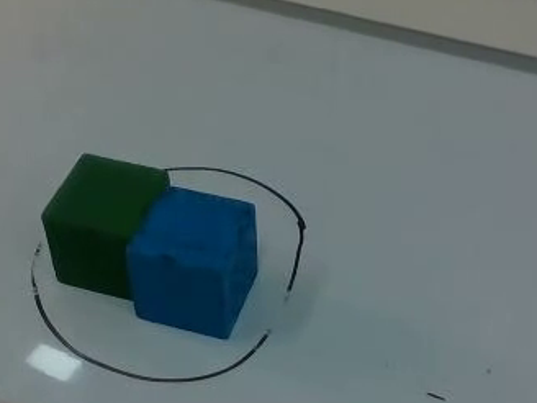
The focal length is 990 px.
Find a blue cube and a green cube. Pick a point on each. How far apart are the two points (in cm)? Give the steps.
Blue cube: pixel (194, 249), depth ≈ 46.4 cm
Green cube: pixel (107, 195), depth ≈ 49.6 cm
Difference in the image plane ≈ 5.3 cm
Depth difference = 49.6 - 46.4 = 3.2 cm
Straight-line distance = √(difference in the image plane² + depth difference²) = √(5.3² + 3.2²) = 6.2 cm
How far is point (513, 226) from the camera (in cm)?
54.1
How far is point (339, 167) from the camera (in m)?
0.58
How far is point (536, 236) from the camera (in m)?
0.54
